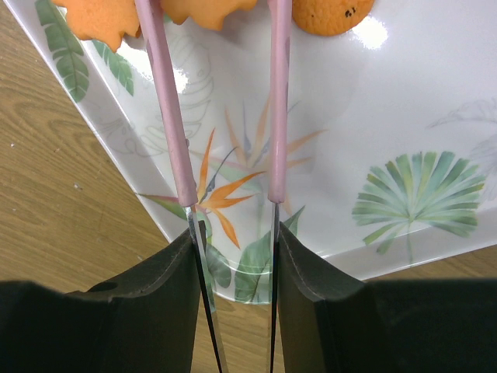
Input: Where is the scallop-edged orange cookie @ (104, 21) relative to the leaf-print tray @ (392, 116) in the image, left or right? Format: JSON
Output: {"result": "left"}
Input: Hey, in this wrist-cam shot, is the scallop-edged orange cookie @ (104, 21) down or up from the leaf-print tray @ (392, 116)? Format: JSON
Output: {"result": "up"}
